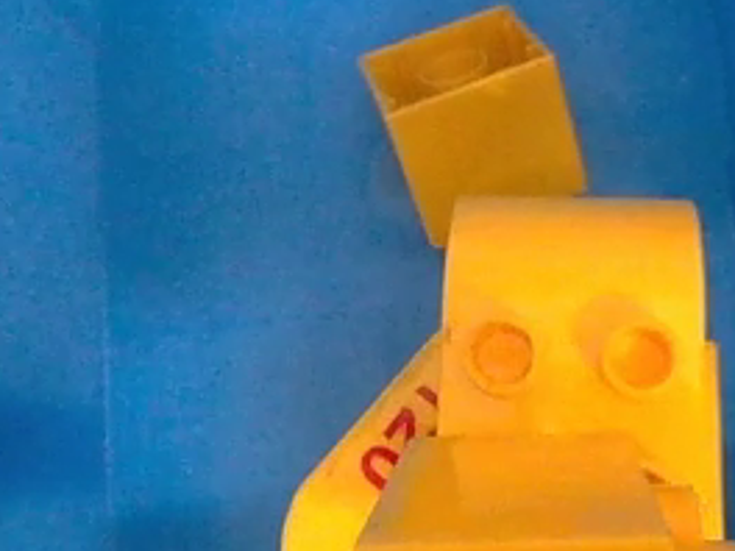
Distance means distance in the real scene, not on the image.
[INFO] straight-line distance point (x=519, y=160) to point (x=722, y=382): 5.9 cm
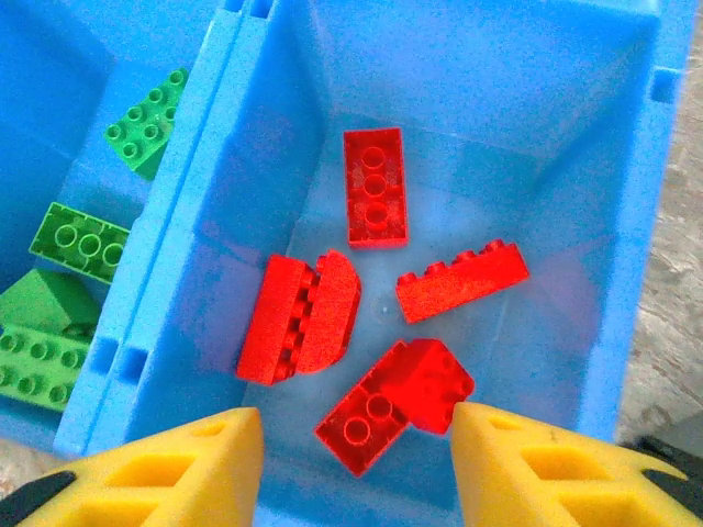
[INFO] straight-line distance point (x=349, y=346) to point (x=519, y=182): 13.4 cm
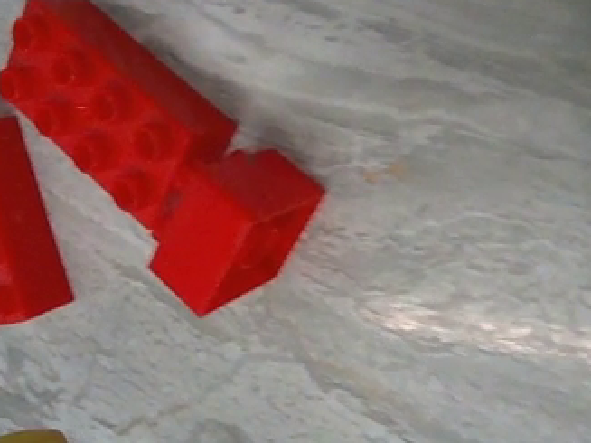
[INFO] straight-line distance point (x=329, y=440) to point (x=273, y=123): 9.0 cm
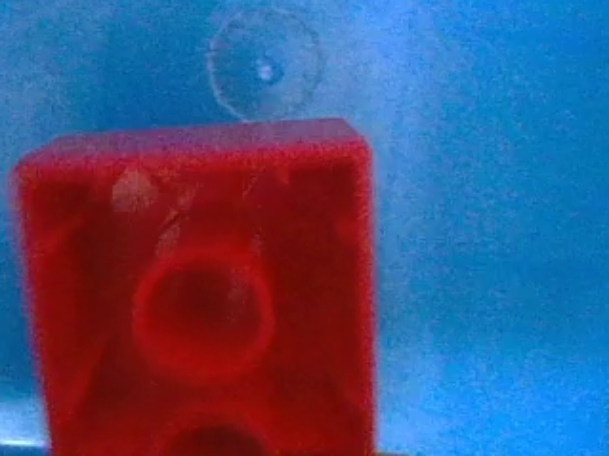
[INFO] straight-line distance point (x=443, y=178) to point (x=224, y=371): 5.2 cm
